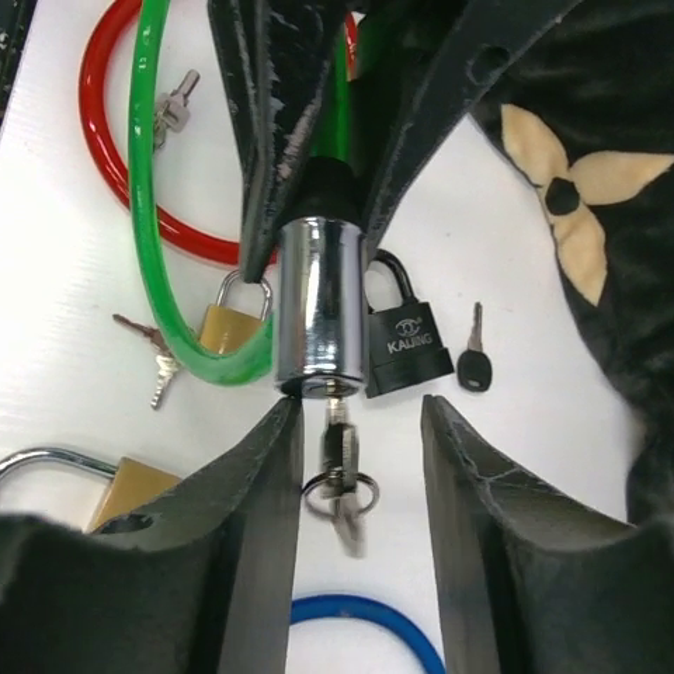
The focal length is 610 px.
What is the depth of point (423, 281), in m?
0.41
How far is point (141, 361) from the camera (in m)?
0.31
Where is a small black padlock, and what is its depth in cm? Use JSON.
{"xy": [409, 358], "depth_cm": 35.6}
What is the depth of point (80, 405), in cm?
28.9
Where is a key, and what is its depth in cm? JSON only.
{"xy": [475, 368], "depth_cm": 40.7}
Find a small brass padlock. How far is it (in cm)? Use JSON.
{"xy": [230, 326], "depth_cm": 32.1}
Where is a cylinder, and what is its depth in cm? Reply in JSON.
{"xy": [322, 242], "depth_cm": 14.3}
